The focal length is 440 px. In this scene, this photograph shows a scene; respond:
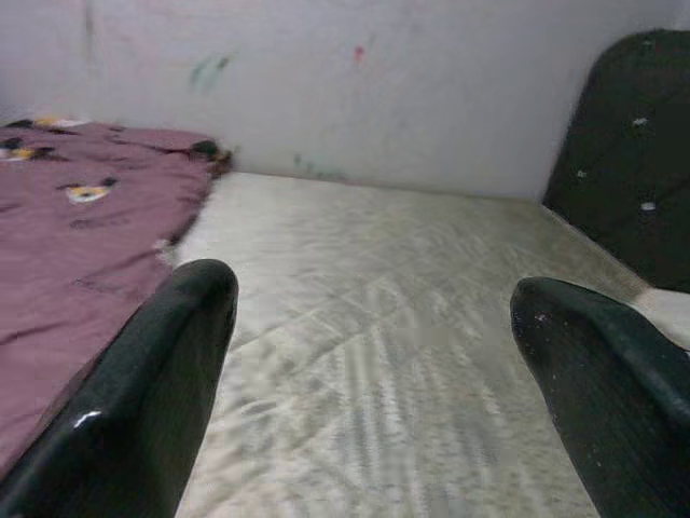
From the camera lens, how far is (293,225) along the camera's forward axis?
3.542 ft

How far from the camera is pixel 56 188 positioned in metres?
0.985

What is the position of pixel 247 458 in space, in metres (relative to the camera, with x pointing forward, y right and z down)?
(0.505, -0.116, 0.232)

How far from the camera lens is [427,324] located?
0.793 m

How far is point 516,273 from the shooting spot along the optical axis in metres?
1.027

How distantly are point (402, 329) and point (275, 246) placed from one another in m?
0.355

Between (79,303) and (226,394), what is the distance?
282 millimetres

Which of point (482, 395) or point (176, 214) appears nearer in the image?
point (482, 395)

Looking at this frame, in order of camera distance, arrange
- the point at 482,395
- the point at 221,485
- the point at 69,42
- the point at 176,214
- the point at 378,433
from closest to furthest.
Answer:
the point at 221,485 → the point at 378,433 → the point at 482,395 → the point at 176,214 → the point at 69,42

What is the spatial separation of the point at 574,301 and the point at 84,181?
1167mm

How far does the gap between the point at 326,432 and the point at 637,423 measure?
0.531 m

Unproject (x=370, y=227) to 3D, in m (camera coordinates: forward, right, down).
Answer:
(1.137, 0.058, -0.079)

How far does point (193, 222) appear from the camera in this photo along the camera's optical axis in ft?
3.294

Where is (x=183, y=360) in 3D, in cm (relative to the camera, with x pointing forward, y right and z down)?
(7.1, -2.7, 1.7)

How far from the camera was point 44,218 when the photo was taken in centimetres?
87.3

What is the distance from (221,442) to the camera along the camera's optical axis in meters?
0.517

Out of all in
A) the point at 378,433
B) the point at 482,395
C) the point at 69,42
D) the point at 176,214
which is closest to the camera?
the point at 378,433

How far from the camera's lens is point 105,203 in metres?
0.954

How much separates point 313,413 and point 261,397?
0.241 ft

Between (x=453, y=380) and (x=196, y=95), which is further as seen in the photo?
(x=196, y=95)

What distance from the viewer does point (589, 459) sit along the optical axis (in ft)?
0.245

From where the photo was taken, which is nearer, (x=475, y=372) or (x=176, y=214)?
(x=475, y=372)

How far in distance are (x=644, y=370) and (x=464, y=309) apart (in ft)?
2.684
